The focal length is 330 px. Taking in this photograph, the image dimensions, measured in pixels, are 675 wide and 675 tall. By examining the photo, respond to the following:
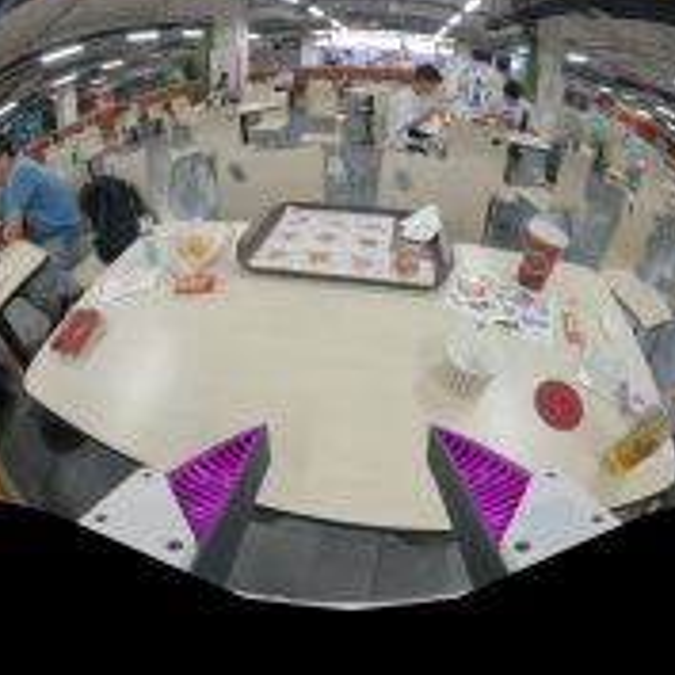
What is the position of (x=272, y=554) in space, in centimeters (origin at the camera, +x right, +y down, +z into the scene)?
(-21.4, 70.4, 88.4)

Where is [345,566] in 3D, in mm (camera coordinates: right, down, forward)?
(14, 727, 864)

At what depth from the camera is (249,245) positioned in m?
0.643

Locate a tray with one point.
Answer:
(341,245)

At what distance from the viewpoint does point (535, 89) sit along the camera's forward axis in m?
3.925

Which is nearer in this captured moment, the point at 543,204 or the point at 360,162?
the point at 543,204

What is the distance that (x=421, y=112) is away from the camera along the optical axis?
192.9 cm

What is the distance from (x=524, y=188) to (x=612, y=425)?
1940 mm

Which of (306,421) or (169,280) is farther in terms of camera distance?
(169,280)

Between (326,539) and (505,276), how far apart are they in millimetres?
924

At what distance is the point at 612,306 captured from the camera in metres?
0.553

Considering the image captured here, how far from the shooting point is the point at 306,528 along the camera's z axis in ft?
3.145

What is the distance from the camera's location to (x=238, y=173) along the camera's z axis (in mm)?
886

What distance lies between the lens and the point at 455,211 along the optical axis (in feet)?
2.909

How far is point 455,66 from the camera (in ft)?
16.670

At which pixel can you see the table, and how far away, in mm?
[268,360], 470 mm

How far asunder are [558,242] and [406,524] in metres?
0.531

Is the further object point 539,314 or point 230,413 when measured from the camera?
point 539,314

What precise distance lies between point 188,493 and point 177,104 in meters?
5.961
